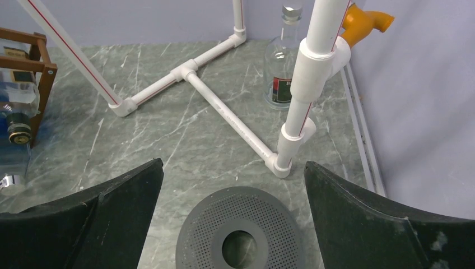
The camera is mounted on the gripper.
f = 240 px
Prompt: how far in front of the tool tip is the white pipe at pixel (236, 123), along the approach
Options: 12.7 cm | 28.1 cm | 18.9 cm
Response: 28.1 cm

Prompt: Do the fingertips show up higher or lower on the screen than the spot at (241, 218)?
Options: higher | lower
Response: higher

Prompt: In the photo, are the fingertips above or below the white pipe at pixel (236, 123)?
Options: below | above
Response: below

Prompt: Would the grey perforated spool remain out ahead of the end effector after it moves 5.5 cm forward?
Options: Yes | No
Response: Yes

